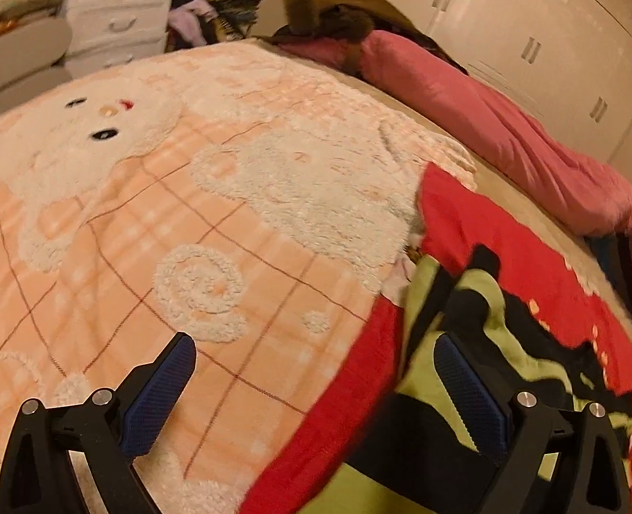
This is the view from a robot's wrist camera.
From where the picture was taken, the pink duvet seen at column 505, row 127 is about 563 millimeters away.
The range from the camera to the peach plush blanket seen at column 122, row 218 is 189 millimeters.
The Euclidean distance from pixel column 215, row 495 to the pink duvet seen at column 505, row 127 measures 815 millimeters.
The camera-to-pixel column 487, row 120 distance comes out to 568 millimeters.
